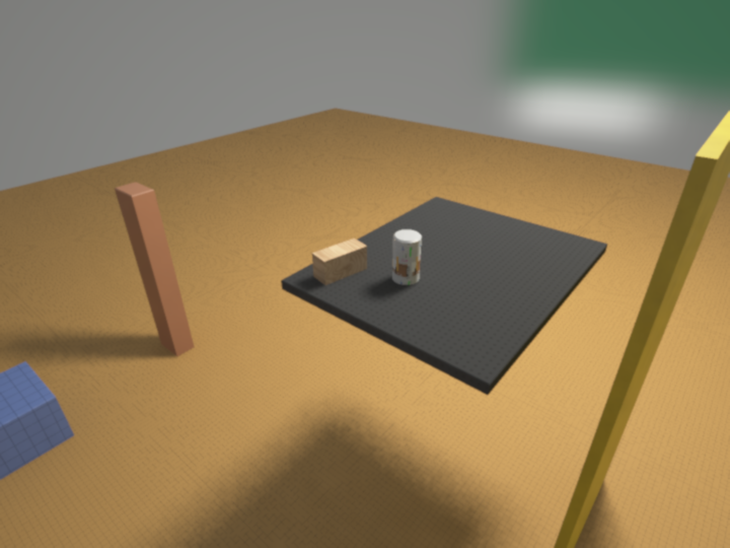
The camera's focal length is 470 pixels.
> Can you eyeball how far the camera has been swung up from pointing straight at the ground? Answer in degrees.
59
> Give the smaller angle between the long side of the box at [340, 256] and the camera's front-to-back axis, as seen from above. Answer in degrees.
53
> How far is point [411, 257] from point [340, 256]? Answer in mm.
171
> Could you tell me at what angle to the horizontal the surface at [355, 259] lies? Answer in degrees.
90
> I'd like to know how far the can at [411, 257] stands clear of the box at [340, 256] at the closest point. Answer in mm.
75
